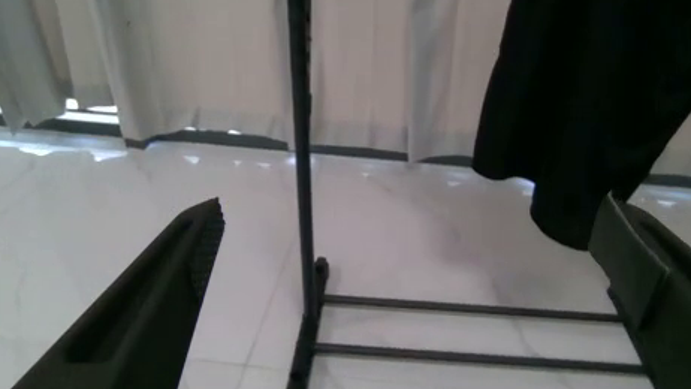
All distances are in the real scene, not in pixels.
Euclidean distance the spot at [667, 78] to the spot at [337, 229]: 0.87 m.
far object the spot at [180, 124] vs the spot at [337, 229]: The spot at [180, 124].
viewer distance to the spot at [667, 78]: 0.61 m.
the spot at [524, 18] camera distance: 0.72 m.
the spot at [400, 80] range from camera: 1.56 m.
